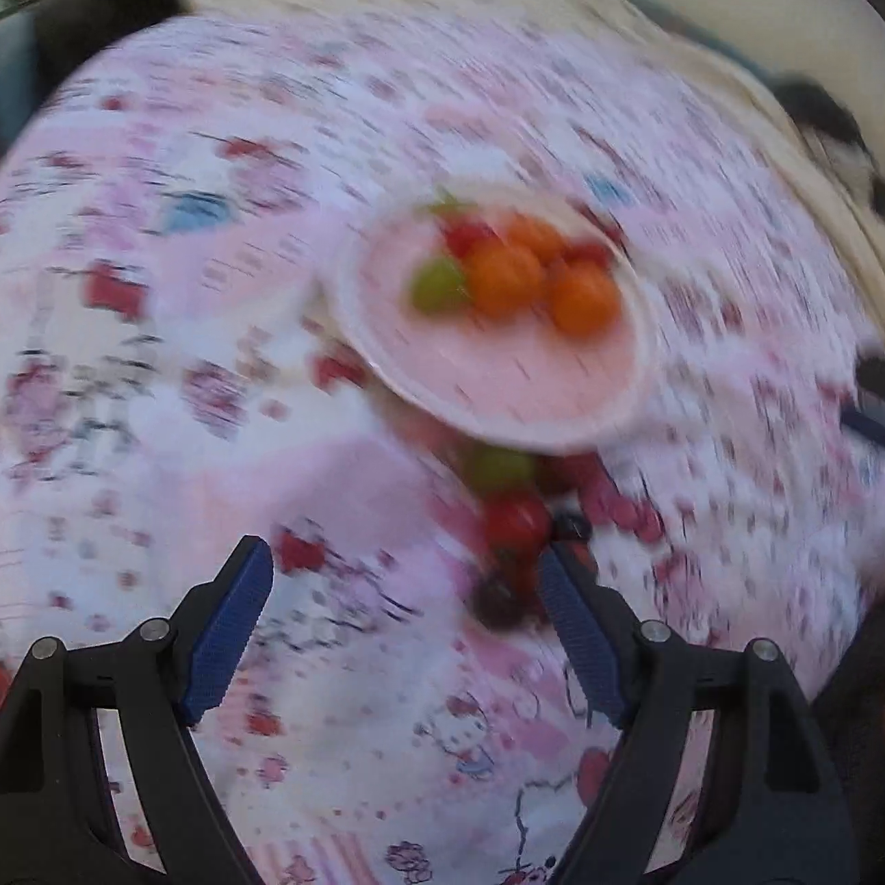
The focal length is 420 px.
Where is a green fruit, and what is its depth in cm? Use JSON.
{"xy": [437, 290], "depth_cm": 21.2}
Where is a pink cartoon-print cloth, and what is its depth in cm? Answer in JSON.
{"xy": [136, 389], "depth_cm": 18.2}
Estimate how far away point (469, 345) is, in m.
0.22
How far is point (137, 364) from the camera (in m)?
0.18
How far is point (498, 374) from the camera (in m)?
0.22
